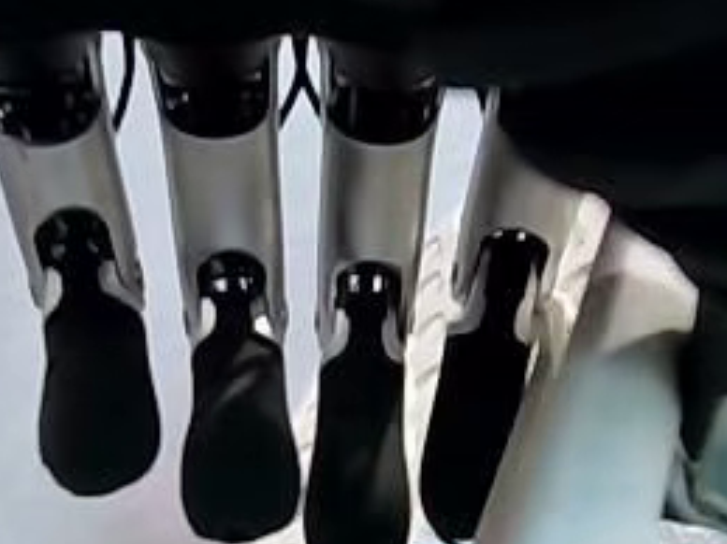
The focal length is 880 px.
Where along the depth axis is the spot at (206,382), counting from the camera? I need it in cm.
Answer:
11.3 centimeters
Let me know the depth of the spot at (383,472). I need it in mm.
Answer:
108 millimeters
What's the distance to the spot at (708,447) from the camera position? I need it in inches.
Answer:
3.5 inches
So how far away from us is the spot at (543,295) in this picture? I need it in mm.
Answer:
105 millimeters
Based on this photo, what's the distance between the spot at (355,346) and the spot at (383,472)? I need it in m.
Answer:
0.017 meters
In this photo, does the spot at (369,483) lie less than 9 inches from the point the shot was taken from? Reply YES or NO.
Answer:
YES
